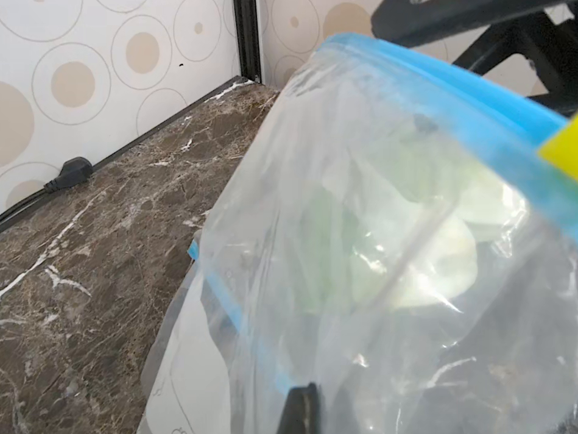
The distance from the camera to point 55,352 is 16 inches.
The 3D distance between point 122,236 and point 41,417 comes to 7 inches.
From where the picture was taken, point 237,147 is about 24 inches away.
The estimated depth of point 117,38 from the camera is 23 inches.
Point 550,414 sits 3 inches from the camera.
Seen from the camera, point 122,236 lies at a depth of 20 inches.
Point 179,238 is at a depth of 20 inches.
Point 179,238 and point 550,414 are 18 inches apart.
